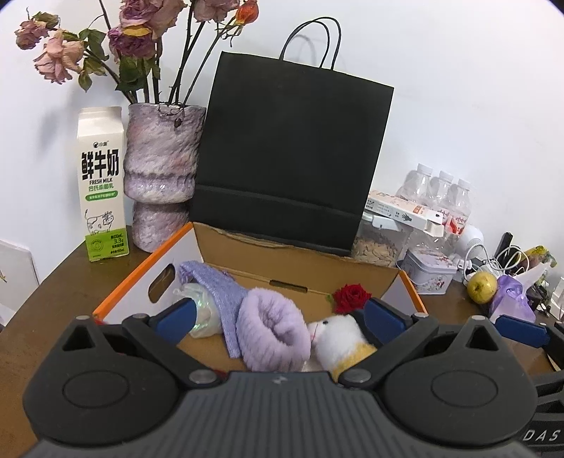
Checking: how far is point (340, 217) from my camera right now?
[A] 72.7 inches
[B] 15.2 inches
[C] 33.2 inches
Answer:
[B] 15.2 inches
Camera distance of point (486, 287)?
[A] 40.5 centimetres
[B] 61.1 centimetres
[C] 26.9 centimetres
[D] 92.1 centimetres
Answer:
[A] 40.5 centimetres
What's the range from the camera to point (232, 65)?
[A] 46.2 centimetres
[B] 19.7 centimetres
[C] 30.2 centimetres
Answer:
[C] 30.2 centimetres
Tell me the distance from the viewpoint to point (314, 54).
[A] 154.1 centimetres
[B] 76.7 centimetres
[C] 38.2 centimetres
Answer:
[C] 38.2 centimetres
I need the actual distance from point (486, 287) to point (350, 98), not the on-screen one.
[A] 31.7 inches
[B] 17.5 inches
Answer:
[B] 17.5 inches
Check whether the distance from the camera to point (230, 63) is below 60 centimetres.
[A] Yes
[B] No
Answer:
[A] Yes
